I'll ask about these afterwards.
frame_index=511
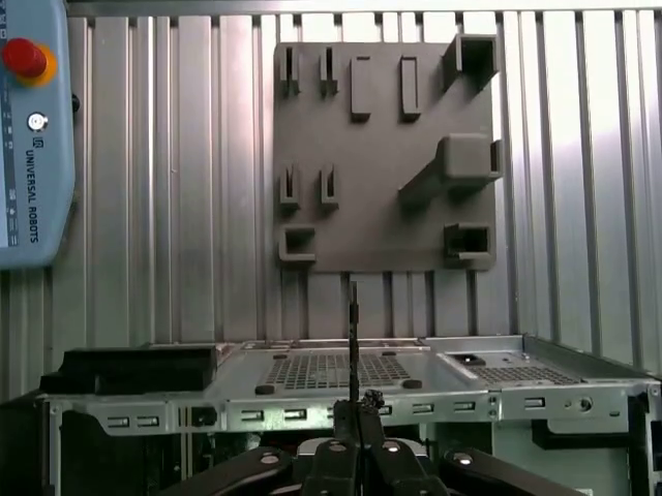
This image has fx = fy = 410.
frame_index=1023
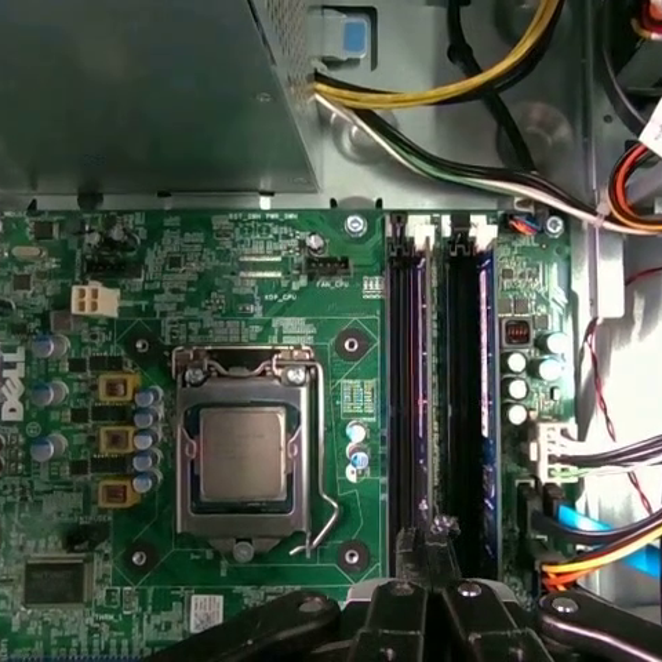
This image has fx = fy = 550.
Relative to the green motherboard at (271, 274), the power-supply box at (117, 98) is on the left in the image.
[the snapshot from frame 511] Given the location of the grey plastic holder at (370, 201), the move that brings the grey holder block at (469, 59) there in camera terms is 3.7in to the left, 5.3in down and 0.0in forward.
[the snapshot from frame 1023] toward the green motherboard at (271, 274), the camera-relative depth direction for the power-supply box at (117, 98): farther
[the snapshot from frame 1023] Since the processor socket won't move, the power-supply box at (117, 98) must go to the right in the image to meet it.
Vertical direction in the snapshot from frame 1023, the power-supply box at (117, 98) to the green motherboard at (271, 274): down.
